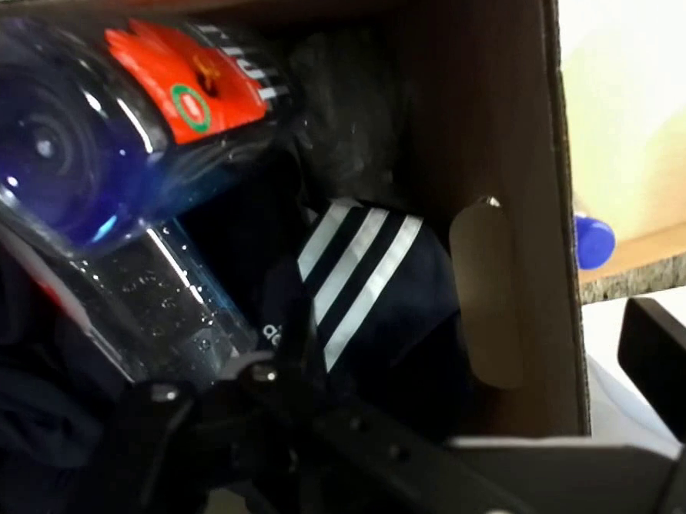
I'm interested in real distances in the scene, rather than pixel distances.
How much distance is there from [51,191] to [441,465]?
14.1 centimetres

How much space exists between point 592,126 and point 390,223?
0.251 m

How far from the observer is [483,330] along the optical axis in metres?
0.288

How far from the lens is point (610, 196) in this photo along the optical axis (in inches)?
20.52

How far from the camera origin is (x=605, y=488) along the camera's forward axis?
84 millimetres

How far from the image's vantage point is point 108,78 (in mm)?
159

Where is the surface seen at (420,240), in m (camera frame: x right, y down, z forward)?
(0.042, -0.009, 0.304)

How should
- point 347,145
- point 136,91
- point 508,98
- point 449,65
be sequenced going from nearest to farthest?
1. point 136,91
2. point 508,98
3. point 449,65
4. point 347,145

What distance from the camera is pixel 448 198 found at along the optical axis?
0.328 m

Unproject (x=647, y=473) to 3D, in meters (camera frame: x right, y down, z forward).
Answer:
(0.049, 0.035, 0.087)

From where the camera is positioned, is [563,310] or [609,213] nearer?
[563,310]

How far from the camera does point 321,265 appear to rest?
11.87 inches

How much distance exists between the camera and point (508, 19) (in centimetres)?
21.5

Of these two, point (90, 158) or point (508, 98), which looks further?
point (508, 98)

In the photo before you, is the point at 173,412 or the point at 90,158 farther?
the point at 90,158

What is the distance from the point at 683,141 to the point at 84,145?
0.545m

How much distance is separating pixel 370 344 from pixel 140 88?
19.4 centimetres

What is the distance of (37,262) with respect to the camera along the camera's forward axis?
0.817ft

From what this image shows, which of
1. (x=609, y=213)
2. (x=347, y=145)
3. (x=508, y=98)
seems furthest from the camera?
(x=609, y=213)

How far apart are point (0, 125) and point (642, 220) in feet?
1.769

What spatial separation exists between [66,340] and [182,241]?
3.84 inches

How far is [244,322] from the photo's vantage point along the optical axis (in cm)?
29.4

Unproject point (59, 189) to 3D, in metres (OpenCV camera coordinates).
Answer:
(-0.082, -0.019, 0.167)
